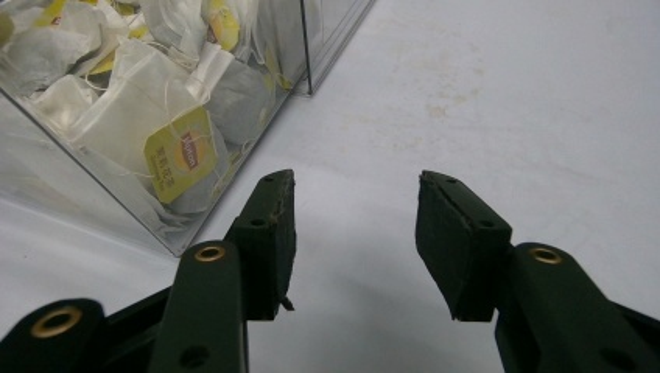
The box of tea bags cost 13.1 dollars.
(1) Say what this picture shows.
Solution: A dark two-fingered gripper is open over a white surface, next to a clear container full of tea bags.
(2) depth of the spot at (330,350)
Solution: 4.5 in.
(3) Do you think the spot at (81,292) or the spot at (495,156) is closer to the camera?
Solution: I'd say the spot at (81,292).
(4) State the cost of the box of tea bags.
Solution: The box of tea bags cost 13.1 dollars.
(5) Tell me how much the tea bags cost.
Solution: Can't tell from the photo.
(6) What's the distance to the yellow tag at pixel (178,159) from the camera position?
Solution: It's about 4.8 in away.
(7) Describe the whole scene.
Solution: Two dark gripper jaws reach in from the bottom of the view, with nothing held between them. At the upper left is a clear plastic container filled with white tea bags, some with yellow tags. The surface underneath is white, with a few faint brownish stains.
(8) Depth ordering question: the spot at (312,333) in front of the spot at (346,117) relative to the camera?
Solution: Yes.
